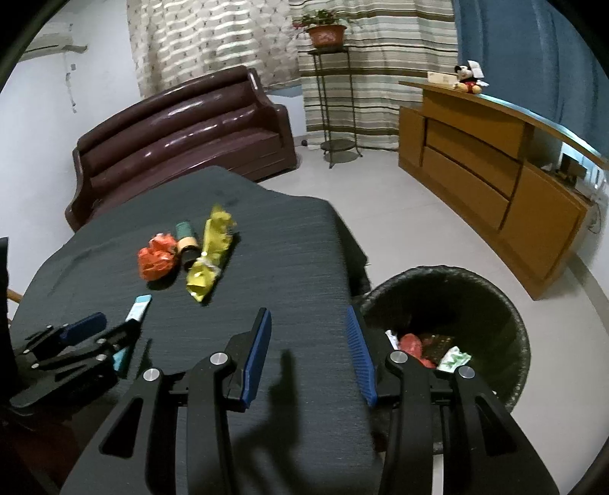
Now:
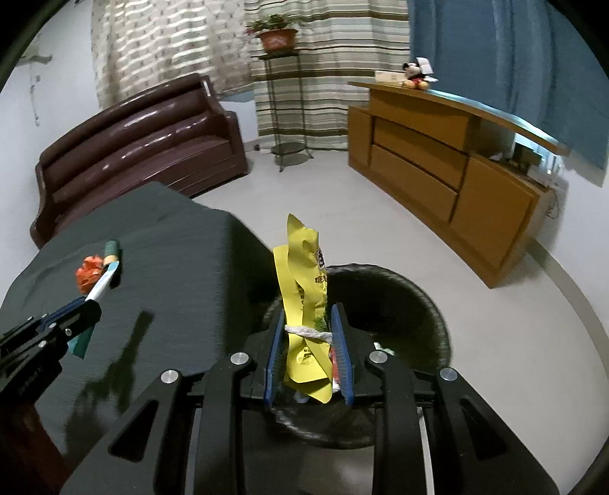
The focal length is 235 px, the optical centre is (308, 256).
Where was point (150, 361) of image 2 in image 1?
hidden
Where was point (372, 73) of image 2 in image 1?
[423, 74]
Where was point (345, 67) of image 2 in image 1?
[394, 66]
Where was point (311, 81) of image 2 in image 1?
[361, 79]
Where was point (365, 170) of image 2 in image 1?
[416, 172]
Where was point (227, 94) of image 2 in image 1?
[274, 88]
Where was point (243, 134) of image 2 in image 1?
[293, 129]
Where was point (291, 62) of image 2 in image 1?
[341, 58]
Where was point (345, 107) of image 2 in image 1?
[395, 107]
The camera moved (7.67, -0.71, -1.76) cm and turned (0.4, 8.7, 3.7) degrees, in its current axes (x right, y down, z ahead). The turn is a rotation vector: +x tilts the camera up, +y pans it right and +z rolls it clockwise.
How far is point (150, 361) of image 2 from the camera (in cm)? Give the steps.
Same point in image 1: hidden, so can't triangulate
Depth ≈ 14.6 cm
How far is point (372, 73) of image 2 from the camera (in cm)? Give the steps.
Same point in image 1: (423, 74)
Lens distortion: too large to triangulate
Depth ≈ 134.6 cm
